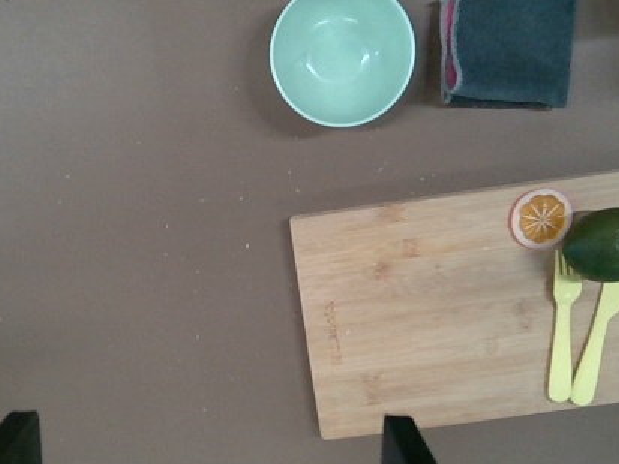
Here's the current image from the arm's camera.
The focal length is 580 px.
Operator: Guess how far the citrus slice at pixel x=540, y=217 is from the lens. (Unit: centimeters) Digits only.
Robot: 55.7
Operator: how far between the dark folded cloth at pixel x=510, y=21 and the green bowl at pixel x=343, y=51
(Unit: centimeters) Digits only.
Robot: 14.5
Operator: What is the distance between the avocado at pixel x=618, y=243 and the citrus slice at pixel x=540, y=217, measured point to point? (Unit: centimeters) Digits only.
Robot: 6.9
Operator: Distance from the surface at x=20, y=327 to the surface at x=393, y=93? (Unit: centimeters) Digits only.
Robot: 43.3
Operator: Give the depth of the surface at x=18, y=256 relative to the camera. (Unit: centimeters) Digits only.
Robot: 55.5
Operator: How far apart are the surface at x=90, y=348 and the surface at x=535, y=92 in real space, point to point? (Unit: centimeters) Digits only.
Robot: 49.1
